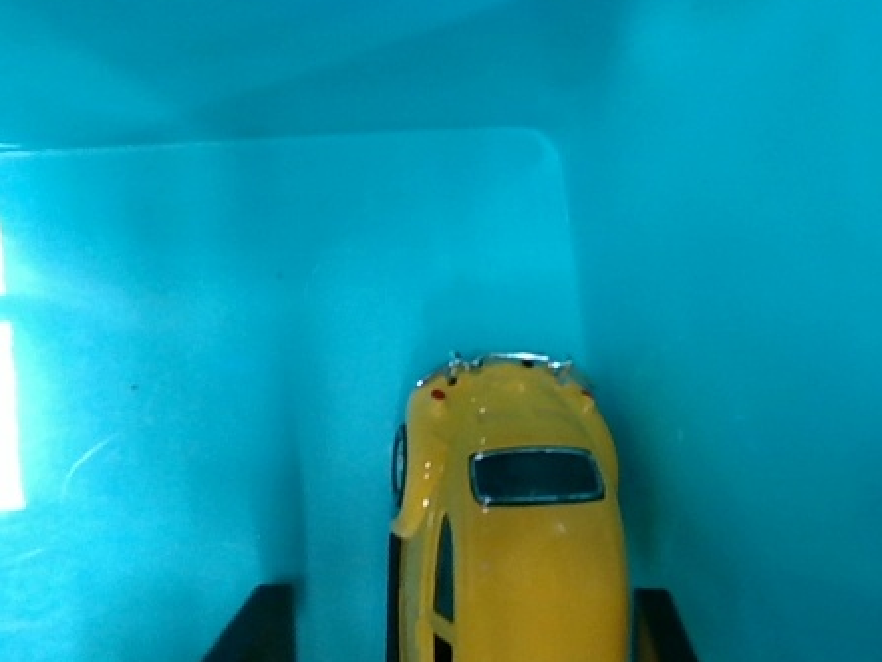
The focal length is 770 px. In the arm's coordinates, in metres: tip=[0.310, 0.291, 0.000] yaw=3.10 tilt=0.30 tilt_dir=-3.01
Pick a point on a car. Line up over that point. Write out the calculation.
Car: pixel (509, 597)
Where the gripper would land: (464, 619)
Gap right in the image ≈ -0.001 m
Gap up in the image ≈ 0.019 m
Image right, in the arm's axes = (cos(yaw), sin(yaw)) = (cos(3.10), sin(3.10)) = (-0.999, 0.042)
Image up, in the arm's axes = (-sin(yaw), cos(yaw)) = (-0.042, -0.999)
Move = gap right × image right + gap up × image up = -0.001 × (-0.999, 0.042) + 0.019 × (-0.042, -0.999) = (0.000, -0.019) m
Goal = tip + move = (0.310, 0.291) + (0.000, -0.019) = (0.310, 0.272) m
Length of the move = √(0.000² + (-0.019)²) = 0.019 m
Already lined up (within 0.02 m)? 0.019 < 0.02, so yes
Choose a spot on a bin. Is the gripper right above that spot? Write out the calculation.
Bin: pixel (253, 130)
Where the gripper would land: (464, 619)
Gap right in the image ≈ -0.039 m
Gap up in the image ≈ 0.102 m
Image right, in the arm's axes = (cos(yaw), sin(yaw)) = (cos(3.10), sin(3.10)) = (-0.999, 0.042)
Image up, in the arm's axes = (-sin(yaw), cos(yaw)) = (-0.042, -0.999)
Move = gap right × image right + gap up × image up = -0.039 × (-0.999, 0.042) + 0.102 × (-0.042, -0.999) = (0.035, -0.104) m
Goal = tip + move = (0.310, 0.291) + (0.035, -0.104) = (0.345, 0.187) m
Length of the move = √(0.035² + (-0.104)²) = 0.110 m
Lined up (within 0.02 m)? 0.110 ≥ 0.02, so no
